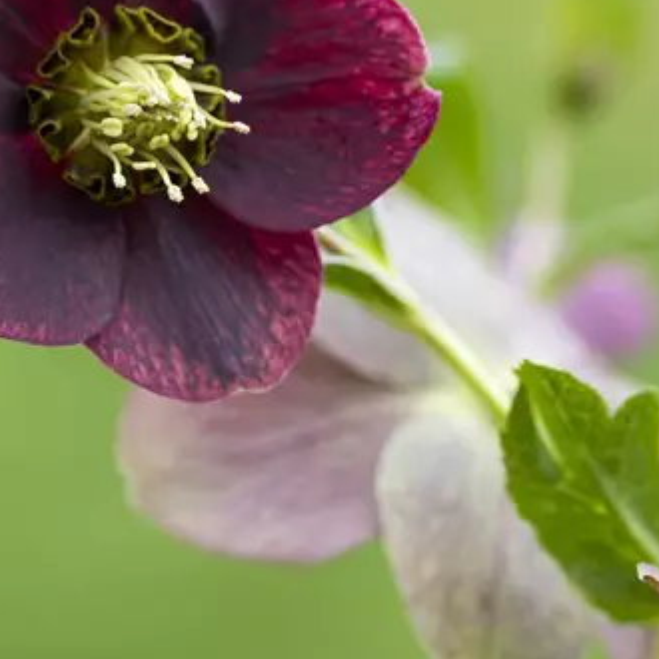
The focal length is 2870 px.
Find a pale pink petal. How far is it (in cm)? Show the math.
Position in the image: (262, 464)
Edges: (126, 480), (414, 408)
Size in pixels = √((414 − 126)² + (480 − 408)²) = 297 px
True size ≈ 3.9 cm
Distance from the camera = focal length × true size / size in pixels = 2870 × 3.9 / 297 = 37.7 cm
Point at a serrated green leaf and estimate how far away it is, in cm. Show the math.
Position in the image: (584, 486)
Edges: (540, 366), (634, 620)
Size in pixels = √((634 − 540)² + (620 − 366)²) = 271 px
True size ≈ 3.1 cm
Distance from the camera = focal length × true size / size in pixels = 2870 × 3.1 / 271 = 32.8 cm
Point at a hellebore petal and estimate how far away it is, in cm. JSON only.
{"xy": [474, 566], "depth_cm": 36.2}
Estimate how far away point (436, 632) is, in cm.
35.8
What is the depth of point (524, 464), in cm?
32.8
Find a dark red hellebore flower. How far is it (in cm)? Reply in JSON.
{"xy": [148, 106], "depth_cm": 32.0}
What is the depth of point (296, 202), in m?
0.317
